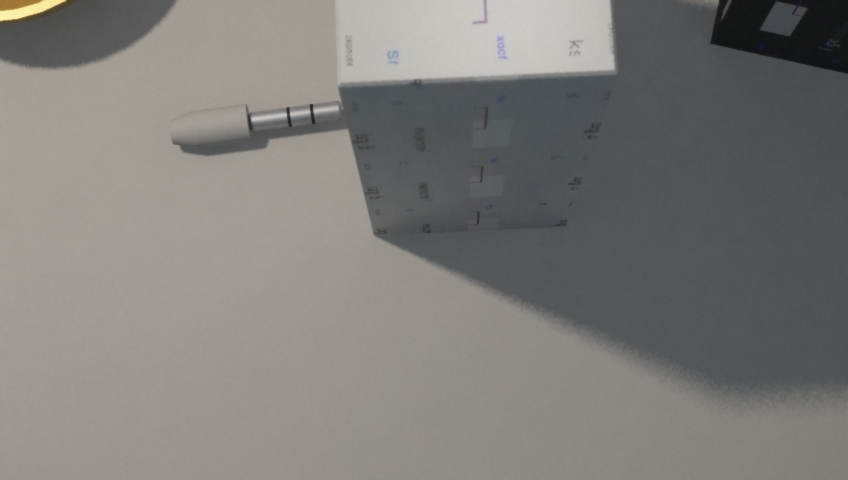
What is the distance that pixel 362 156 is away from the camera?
41.3 cm

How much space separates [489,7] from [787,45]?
0.608 ft

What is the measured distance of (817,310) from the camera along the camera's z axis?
50.8 cm

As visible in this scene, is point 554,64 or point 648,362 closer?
point 554,64

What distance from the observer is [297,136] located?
1.712ft

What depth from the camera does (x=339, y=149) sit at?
52.1 centimetres

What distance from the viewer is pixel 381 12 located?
1.162ft

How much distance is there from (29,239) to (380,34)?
0.675ft

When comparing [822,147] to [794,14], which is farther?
[822,147]

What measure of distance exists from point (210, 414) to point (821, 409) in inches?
7.48

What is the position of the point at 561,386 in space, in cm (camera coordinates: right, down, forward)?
(4.3, 4.6, 50.5)

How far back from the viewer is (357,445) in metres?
0.502

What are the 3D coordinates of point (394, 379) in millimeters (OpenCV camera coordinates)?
(-9, 44, 506)

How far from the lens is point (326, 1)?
53.0 cm

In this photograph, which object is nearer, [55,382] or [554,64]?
[554,64]

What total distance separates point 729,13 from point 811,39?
0.091 ft

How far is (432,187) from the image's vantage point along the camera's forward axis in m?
0.451

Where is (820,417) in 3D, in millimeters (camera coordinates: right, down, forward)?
(123, 55, 502)

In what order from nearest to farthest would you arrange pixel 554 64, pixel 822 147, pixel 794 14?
1. pixel 554 64
2. pixel 794 14
3. pixel 822 147

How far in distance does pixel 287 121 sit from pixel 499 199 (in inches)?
3.26

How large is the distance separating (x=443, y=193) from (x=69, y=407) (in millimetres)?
142

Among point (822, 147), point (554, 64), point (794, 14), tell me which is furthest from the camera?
point (822, 147)

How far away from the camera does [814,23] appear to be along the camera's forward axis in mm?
486
